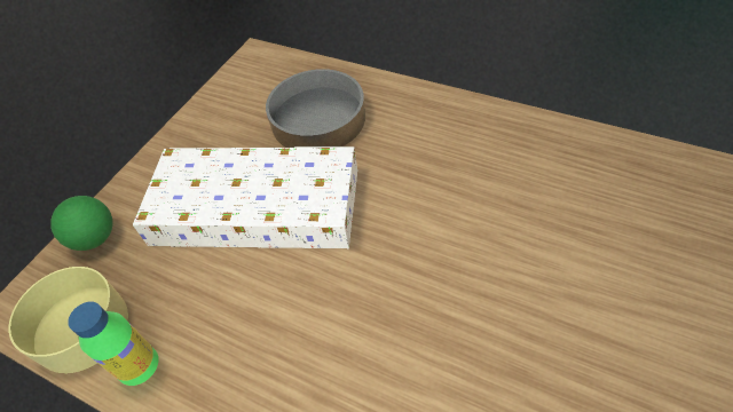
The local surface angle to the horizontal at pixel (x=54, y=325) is 0 deg.
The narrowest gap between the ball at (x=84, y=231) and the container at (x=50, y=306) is 4.0 centimeters.
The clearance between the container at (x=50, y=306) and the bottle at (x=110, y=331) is 1.4 centimeters.
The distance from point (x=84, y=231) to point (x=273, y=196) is 22.2 centimeters.
